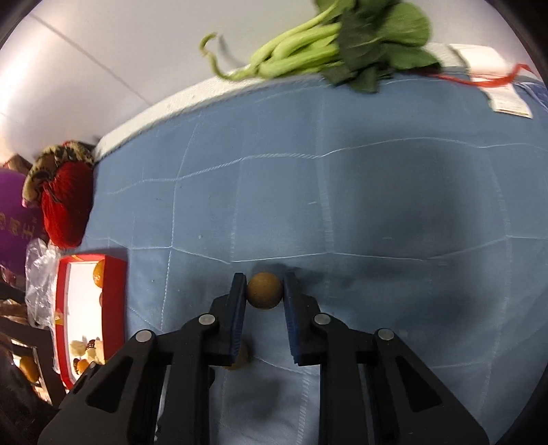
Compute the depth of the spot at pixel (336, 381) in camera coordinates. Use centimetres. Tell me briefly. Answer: About 4.6 centimeters from the camera.
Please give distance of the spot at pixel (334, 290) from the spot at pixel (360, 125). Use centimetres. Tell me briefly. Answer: 11.3 centimeters or so.
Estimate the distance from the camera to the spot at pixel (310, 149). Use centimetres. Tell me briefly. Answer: Somewhere near 13.9 centimeters.
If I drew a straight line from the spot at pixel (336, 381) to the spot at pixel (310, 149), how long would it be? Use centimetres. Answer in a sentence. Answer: I get 13.6 centimeters.
